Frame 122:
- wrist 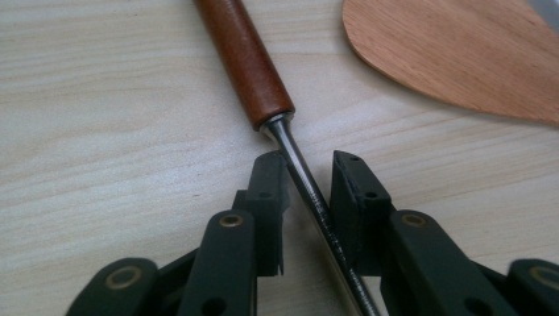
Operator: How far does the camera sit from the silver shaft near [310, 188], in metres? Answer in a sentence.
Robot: Along the camera's viewing axis, the silver shaft near [310, 188] is 0.088 meters out.
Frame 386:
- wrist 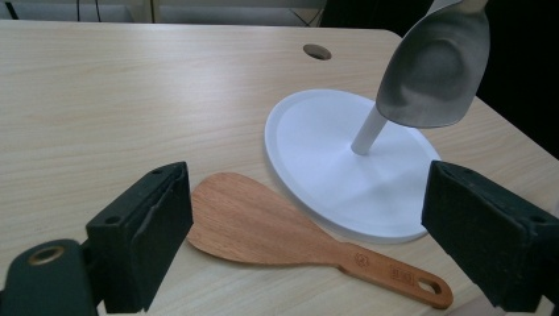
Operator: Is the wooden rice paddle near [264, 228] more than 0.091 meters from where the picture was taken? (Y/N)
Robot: Y
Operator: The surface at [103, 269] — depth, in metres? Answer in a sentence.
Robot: The camera is separated from the surface at [103, 269] by 0.061 meters.
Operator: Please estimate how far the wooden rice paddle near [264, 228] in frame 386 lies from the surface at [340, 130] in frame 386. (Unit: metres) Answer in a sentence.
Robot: The distance from the wooden rice paddle near [264, 228] in frame 386 to the surface at [340, 130] in frame 386 is 0.152 meters.
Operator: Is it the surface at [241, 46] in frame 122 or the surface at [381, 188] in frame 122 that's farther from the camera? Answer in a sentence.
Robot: Comparing how far the surface at [241, 46] in frame 122 and the surface at [381, 188] in frame 122 are from the camera, the farther is the surface at [241, 46] in frame 122.
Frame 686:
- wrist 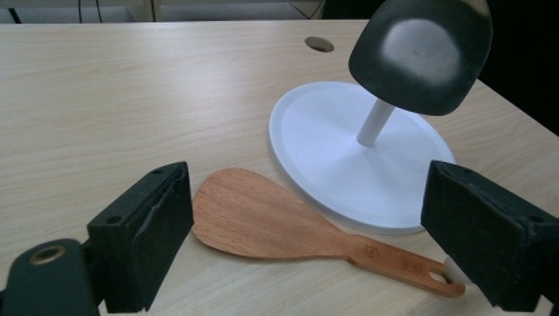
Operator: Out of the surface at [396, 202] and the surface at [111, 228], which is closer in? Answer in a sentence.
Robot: Comparing the surface at [396, 202] and the surface at [111, 228], the smaller distance from the camera belongs to the surface at [111, 228].
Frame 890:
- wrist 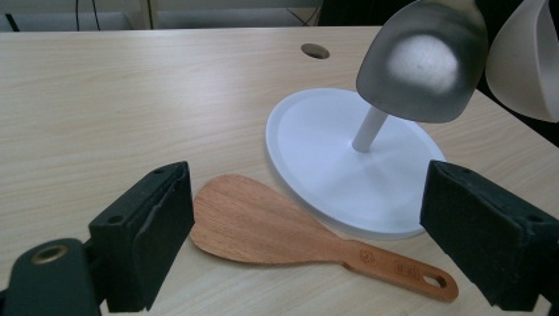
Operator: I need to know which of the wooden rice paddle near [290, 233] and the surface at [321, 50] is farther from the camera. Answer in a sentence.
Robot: Between the wooden rice paddle near [290, 233] and the surface at [321, 50], the more distant from the lens is the surface at [321, 50].
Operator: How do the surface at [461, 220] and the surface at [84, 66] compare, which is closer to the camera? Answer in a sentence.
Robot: Of the surface at [84, 66] and the surface at [461, 220], the one nearer the lens is the surface at [461, 220].
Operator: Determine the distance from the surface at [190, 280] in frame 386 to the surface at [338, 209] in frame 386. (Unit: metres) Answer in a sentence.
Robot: The straight-line distance between the surface at [190, 280] in frame 386 and the surface at [338, 209] in frame 386 is 0.129 meters.
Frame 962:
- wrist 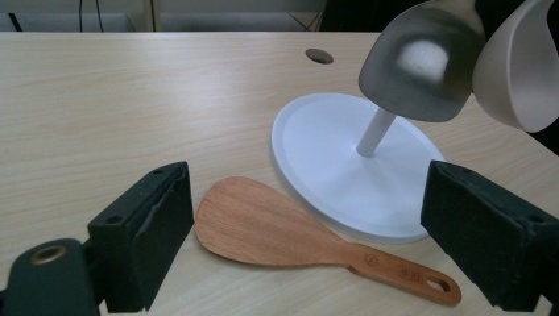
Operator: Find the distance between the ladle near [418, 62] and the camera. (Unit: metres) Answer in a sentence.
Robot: The estimated depth of the ladle near [418, 62] from the camera is 0.181 meters.
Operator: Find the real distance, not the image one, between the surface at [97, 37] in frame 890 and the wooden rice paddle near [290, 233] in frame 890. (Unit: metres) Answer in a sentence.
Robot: The real-world distance between the surface at [97, 37] in frame 890 and the wooden rice paddle near [290, 233] in frame 890 is approximately 0.355 meters.
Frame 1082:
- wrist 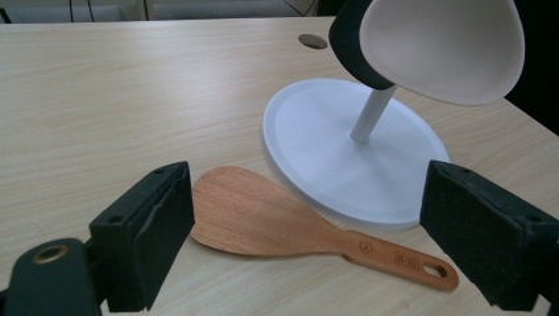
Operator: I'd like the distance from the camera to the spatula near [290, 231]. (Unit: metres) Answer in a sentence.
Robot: The camera sees the spatula near [290, 231] at a depth of 0.221 meters.
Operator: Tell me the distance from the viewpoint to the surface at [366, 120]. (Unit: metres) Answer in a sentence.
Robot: The distance from the camera to the surface at [366, 120] is 0.278 meters.
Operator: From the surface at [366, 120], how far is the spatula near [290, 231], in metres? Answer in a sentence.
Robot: The estimated distance from the spatula near [290, 231] to the surface at [366, 120] is 0.133 meters.
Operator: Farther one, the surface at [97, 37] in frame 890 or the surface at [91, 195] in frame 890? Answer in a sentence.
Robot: For the surface at [97, 37] in frame 890 versus the surface at [91, 195] in frame 890, the deeper object is the surface at [97, 37] in frame 890.
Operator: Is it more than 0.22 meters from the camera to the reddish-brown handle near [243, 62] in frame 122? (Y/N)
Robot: N
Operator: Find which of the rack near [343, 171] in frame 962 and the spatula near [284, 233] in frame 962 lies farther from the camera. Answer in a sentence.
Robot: Out of the rack near [343, 171] in frame 962 and the spatula near [284, 233] in frame 962, the one further from the camera is the rack.
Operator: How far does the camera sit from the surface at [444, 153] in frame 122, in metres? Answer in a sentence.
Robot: Along the camera's viewing axis, the surface at [444, 153] in frame 122 is 0.119 meters out.
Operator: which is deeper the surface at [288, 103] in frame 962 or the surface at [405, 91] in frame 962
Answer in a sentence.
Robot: Seen from the camera, of the surface at [288, 103] in frame 962 and the surface at [405, 91] in frame 962 the further one is the surface at [288, 103] in frame 962.
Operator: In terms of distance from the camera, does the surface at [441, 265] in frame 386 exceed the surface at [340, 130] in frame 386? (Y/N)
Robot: N
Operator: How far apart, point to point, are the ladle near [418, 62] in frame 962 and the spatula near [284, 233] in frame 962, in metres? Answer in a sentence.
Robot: The straight-line distance between the ladle near [418, 62] in frame 962 and the spatula near [284, 233] in frame 962 is 0.156 meters.
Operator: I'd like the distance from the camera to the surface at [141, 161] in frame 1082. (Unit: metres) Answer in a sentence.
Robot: The depth of the surface at [141, 161] in frame 1082 is 0.243 meters.
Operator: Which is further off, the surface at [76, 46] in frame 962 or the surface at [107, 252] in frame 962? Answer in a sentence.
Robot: In terms of distance to the camera, between the surface at [76, 46] in frame 962 and the surface at [107, 252] in frame 962 the larger belongs to the surface at [76, 46] in frame 962.
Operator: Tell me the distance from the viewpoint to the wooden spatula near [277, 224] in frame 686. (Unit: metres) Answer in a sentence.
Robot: The depth at the wooden spatula near [277, 224] in frame 686 is 0.222 meters.
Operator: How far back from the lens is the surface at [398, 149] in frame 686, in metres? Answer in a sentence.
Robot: The surface at [398, 149] in frame 686 lies at roughly 0.303 meters from the camera.
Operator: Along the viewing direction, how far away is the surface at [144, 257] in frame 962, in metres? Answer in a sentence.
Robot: The range from the camera to the surface at [144, 257] in frame 962 is 0.066 meters.
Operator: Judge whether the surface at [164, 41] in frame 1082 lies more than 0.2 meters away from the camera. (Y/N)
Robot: Y
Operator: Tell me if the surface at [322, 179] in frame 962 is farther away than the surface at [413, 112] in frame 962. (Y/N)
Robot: Y
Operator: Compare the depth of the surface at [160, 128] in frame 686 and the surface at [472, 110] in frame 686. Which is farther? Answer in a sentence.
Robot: For the surface at [160, 128] in frame 686 versus the surface at [472, 110] in frame 686, the deeper object is the surface at [472, 110] in frame 686.
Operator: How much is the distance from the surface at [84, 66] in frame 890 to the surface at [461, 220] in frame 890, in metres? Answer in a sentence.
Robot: A string stretched from the surface at [84, 66] in frame 890 to the surface at [461, 220] in frame 890 would measure 0.386 meters.
